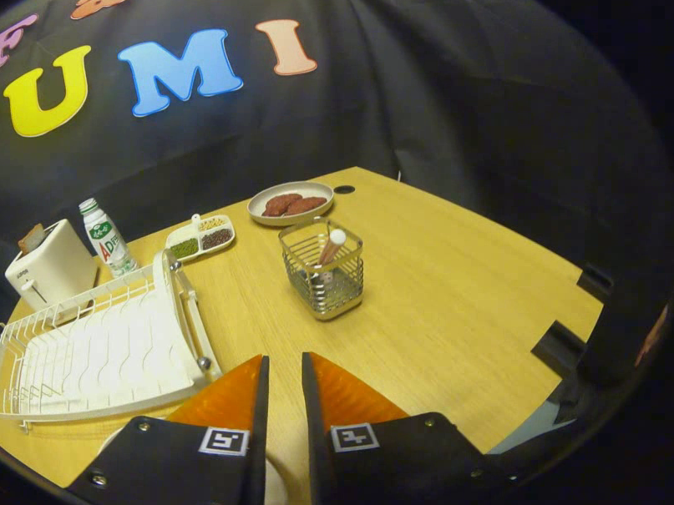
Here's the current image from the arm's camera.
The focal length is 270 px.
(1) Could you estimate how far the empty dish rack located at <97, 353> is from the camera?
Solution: About 9.8 inches
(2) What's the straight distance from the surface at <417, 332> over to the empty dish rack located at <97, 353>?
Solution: About 16.7 inches
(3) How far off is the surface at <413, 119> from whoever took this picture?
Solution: About 32.5 inches
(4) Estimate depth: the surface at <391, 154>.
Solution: About 39.1 inches
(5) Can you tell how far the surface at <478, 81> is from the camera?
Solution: About 22.6 inches
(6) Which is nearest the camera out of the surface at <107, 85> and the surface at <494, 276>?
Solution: The surface at <494, 276>
